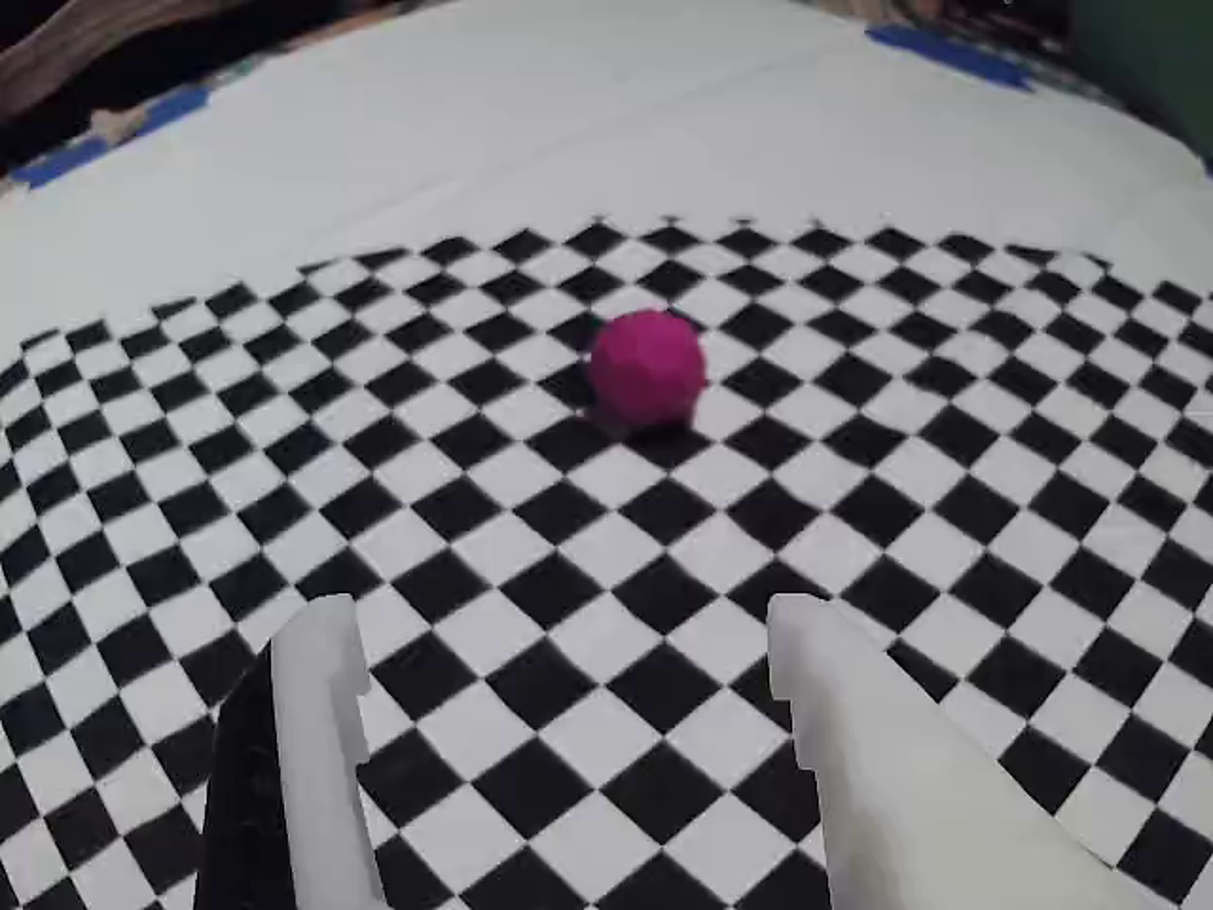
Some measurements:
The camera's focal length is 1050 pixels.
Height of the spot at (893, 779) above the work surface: 12.3 cm
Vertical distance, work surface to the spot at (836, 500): 0.0 cm
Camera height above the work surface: 19.8 cm
